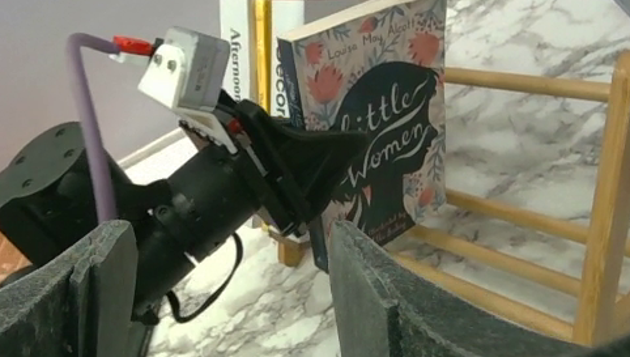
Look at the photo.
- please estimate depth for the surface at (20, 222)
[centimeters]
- 28.7 cm
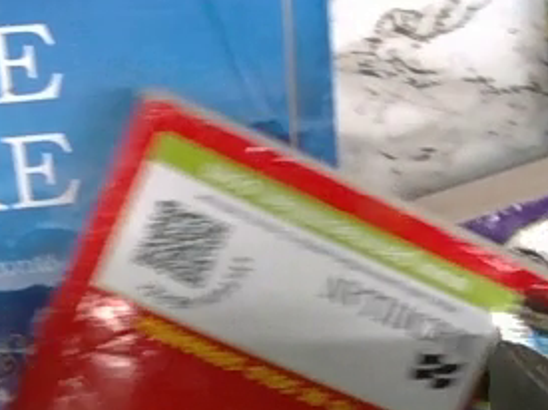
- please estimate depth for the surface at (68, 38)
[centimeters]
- 15.0 cm
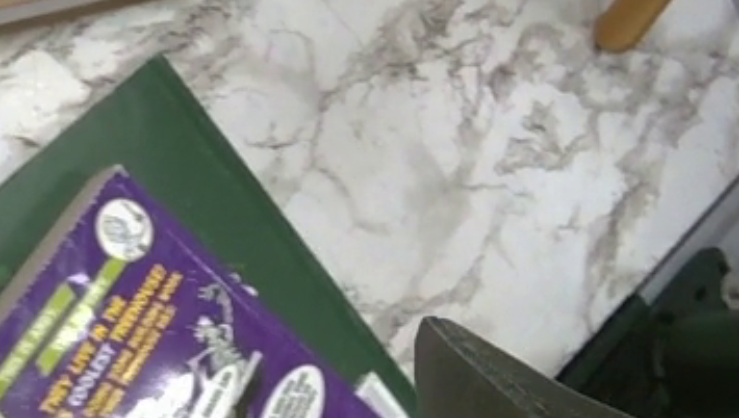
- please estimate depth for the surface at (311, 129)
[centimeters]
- 43.9 cm
